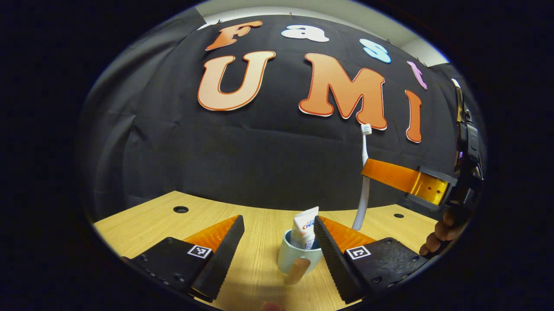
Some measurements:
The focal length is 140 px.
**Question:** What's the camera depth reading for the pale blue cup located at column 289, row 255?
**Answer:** 0.192 metres.

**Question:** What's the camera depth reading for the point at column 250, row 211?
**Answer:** 0.498 metres.

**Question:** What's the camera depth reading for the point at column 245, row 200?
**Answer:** 0.525 metres.

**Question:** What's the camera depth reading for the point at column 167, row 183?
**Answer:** 0.496 metres.

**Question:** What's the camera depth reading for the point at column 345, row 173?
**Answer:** 0.493 metres.

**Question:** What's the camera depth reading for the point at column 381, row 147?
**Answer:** 0.478 metres.

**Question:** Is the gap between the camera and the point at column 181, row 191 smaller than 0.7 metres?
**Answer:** Yes.

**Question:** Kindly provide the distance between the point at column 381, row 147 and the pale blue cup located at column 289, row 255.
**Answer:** 0.578 metres.

